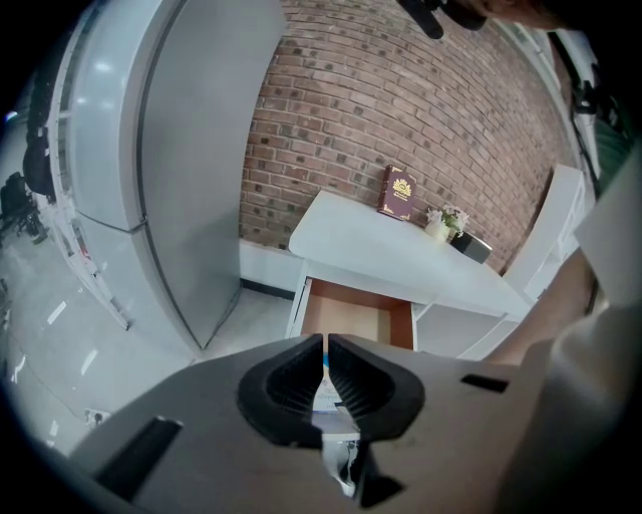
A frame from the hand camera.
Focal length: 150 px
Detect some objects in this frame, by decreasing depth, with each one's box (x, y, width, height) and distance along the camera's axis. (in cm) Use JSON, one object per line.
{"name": "white flower pot", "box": [424, 222, 26, 21], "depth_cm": 60.1}
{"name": "dark red book", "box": [377, 166, 39, 54], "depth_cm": 59.9}

